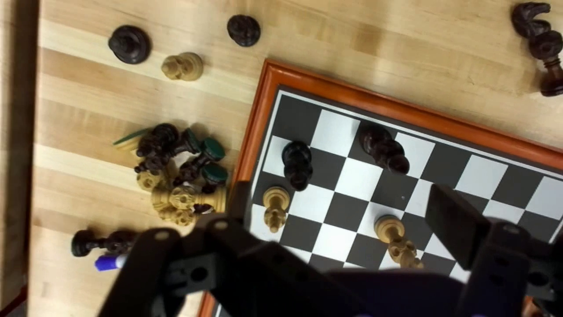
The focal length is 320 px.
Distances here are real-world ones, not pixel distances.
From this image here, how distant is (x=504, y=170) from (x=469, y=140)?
4.8 centimetres

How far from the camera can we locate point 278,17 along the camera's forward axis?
31.0cm

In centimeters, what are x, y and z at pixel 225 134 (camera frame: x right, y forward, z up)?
(-6.0, 34.5, 2.5)

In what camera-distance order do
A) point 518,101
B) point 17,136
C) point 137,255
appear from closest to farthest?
point 137,255, point 518,101, point 17,136

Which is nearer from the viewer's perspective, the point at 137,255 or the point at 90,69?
the point at 137,255

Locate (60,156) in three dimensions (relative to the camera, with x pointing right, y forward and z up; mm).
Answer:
(-244, 356, 2)

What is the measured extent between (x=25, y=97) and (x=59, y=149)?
0.222 ft

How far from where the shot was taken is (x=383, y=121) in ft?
1.05

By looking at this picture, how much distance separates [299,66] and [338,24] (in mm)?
53

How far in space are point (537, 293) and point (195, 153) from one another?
0.28 m

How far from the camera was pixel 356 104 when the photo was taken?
1.046 feet

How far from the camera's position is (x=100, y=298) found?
1.350 feet

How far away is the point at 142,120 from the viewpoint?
34.2 centimetres

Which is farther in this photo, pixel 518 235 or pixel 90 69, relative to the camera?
pixel 90 69

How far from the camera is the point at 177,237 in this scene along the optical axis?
0.11 meters

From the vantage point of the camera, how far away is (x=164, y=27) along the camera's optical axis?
0.31 m

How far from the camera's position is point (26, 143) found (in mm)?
374
